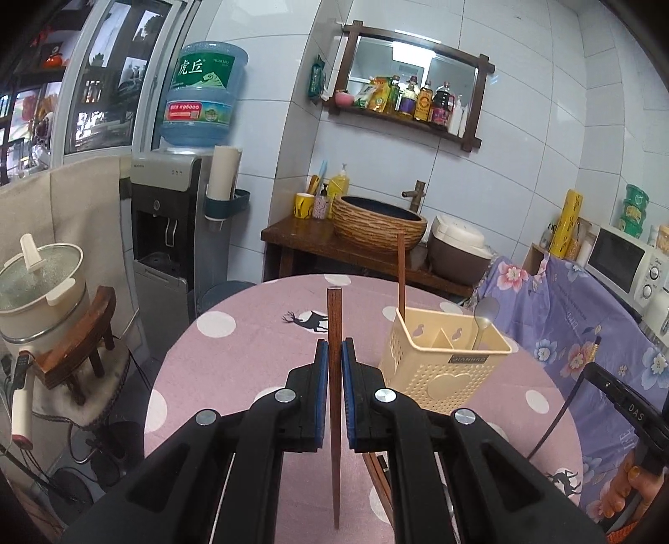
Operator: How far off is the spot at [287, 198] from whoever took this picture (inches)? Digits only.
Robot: 41.4
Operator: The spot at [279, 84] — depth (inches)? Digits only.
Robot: 27.8
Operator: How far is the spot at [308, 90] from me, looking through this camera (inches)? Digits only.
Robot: 31.7
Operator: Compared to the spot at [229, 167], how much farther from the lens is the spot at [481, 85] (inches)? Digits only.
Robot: 6.4
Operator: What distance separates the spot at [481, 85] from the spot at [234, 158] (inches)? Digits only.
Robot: 46.8
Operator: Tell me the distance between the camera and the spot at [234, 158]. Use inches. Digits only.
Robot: 26.1
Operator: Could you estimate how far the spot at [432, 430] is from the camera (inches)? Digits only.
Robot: 2.4
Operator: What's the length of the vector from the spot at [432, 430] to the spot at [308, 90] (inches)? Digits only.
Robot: 43.2
